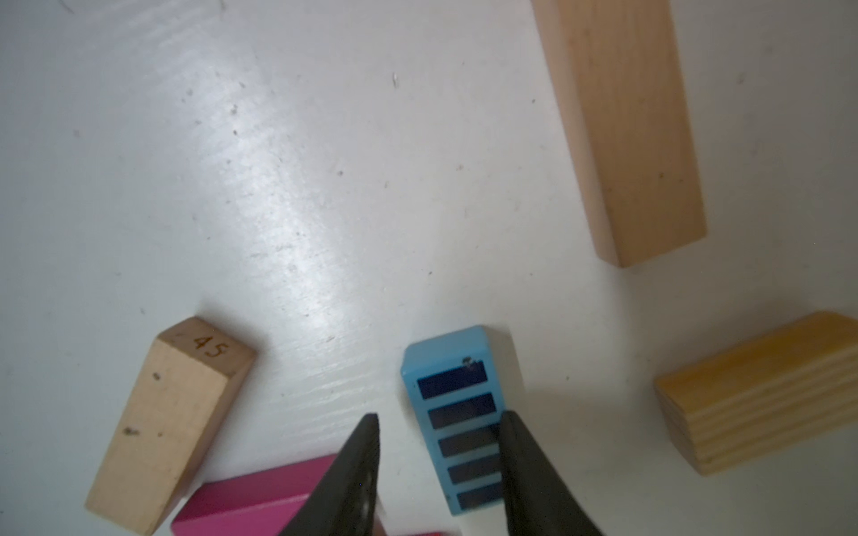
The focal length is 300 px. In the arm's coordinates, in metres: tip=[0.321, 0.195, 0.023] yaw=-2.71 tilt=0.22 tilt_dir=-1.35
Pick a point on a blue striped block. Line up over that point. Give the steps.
Blue striped block: at (457, 418)
Spot straight below the gripper: (435, 432)
Gap right in the picture ≈ 0.008 m
Gap up in the picture ≈ 0.005 m
Picture right, in the arm's axes = (cos(yaw), sin(yaw)) = (cos(-2.71), sin(-2.71)) = (-0.908, -0.418)
Picture up, in the arm's axes = (-sin(yaw), cos(yaw)) = (0.418, -0.908)
Move = gap right × picture right + gap up × picture up = 0.008 × (-0.908, -0.418) + 0.005 × (0.418, -0.908) = (-0.005, -0.008) m
Target = tip + move = (0.321, 0.195) + (-0.005, -0.008) = (0.316, 0.187) m
Length of the move = √((-0.005)² + (-0.008)²) = 0.009 m
Lined up to begin with (within 0.02 m)? 0.009 < 0.02, so yes
